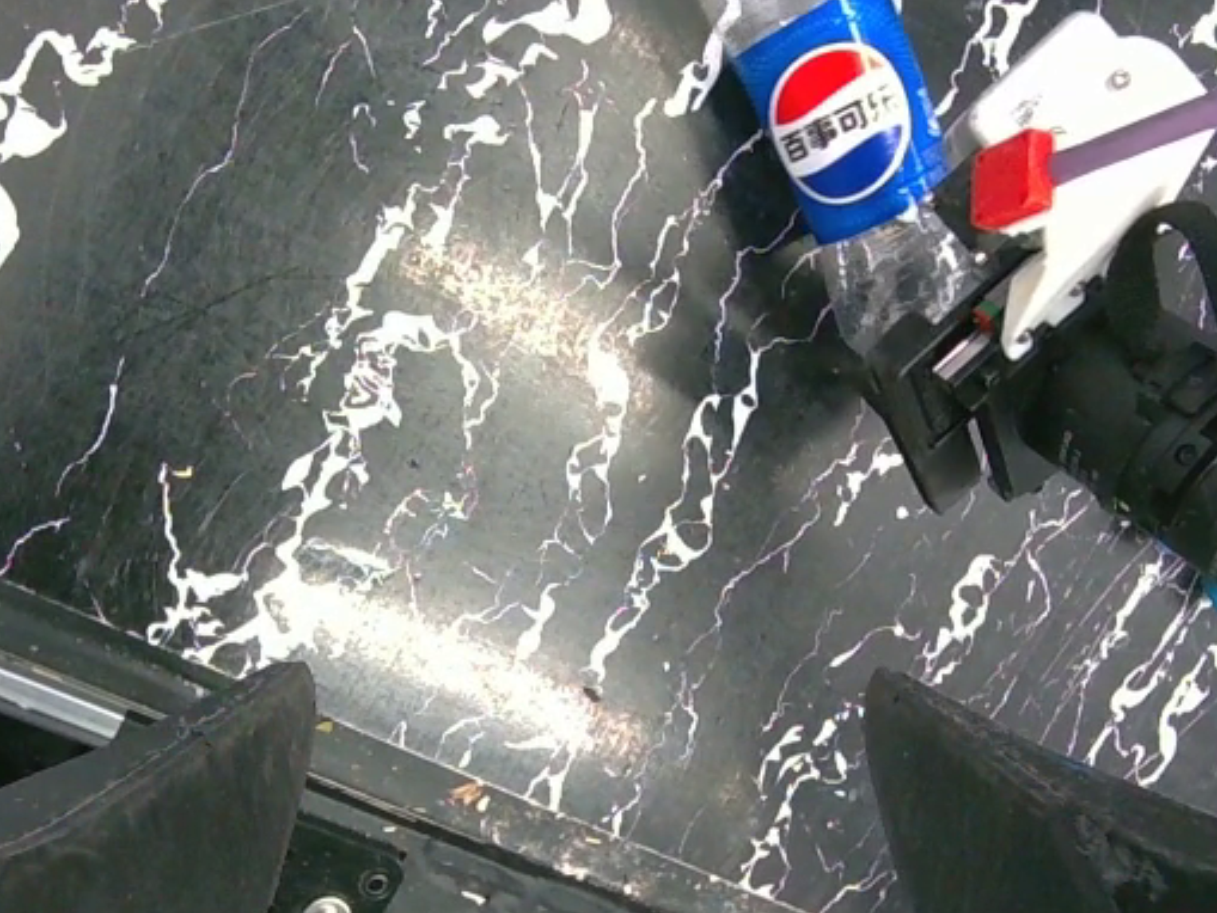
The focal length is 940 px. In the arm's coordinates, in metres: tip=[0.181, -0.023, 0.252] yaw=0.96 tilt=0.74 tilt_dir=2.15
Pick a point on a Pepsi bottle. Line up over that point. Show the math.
Pepsi bottle: pixel (833, 72)
Going straight down, the gripper lands at: (396, 508)
Offset right in the picture ≈ 0.149 m
Offset up in the picture ≈ 0.160 m
Picture right, in the arm's axes = (cos(yaw), sin(yaw)) = (cos(0.96), sin(0.96)) = (0.574, 0.819)
Picture up, in the arm's axes = (-sin(yaw), cos(yaw)) = (-0.819, 0.574)
Move = offset right × picture right + offset up × picture up = 0.149 × (0.574, 0.819) + 0.160 × (-0.819, 0.574) = (-0.046, 0.214) m
New position = tip + move = (0.181, -0.023) + (-0.046, 0.214) = (0.135, 0.191) m
Distance to move = √((-0.046)² + 0.214²) = 0.219 m
Lined up already (within 0.02 m)? 0.219 ≥ 0.02, so no
